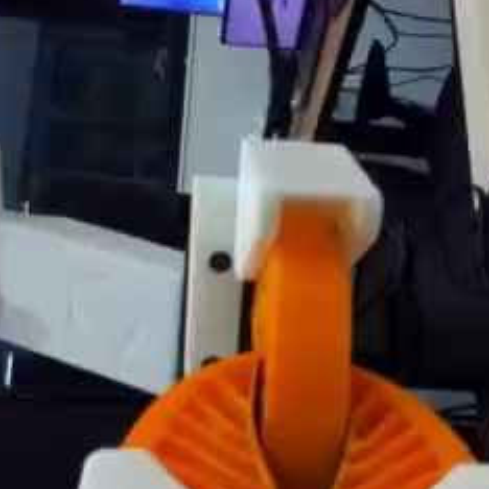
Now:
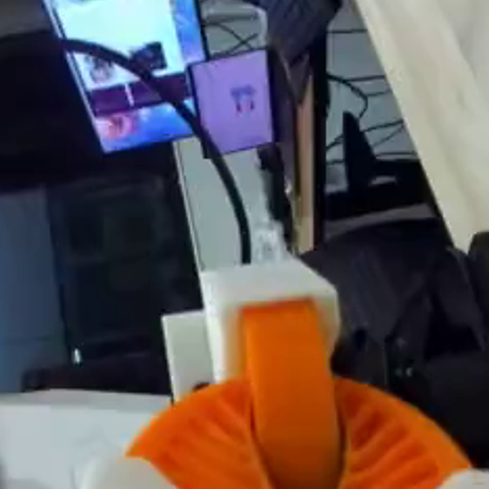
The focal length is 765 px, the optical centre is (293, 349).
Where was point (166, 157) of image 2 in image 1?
[178, 31]
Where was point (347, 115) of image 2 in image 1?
[376, 45]
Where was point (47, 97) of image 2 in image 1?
out of view
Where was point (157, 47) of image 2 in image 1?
out of view
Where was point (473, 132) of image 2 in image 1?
out of view
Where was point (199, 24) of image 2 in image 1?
out of view
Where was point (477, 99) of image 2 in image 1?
out of view
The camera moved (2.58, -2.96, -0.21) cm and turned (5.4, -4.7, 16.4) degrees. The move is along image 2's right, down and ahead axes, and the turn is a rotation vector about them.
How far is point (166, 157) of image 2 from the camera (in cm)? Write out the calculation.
Same point in image 1: (178, 31)
Lens distortion: small
With the camera's turn undone = (178, 31) rotated by (-5.4, 4.7, -16.4) degrees = (172, 149)
Parallax in y = 149 - 157 = -8 px, too small to triangulate
Depth by eye ≈ 294.5 cm
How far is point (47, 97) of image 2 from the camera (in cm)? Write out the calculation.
Same point in image 1: out of view, so can't triangulate
Depth by eye ≈ 276.5 cm
